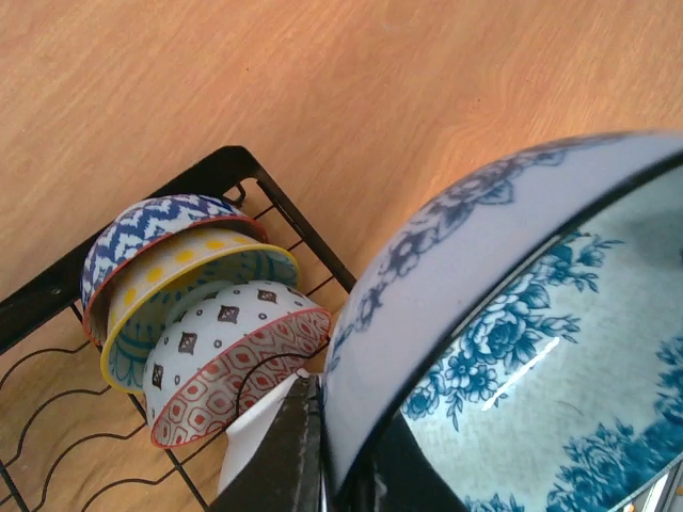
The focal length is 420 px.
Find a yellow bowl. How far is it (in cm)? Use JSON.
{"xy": [197, 256], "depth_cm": 20.7}
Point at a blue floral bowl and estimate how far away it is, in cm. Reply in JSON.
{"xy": [442, 276], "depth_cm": 6.2}
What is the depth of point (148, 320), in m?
0.22
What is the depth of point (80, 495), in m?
0.28
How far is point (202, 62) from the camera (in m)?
0.37
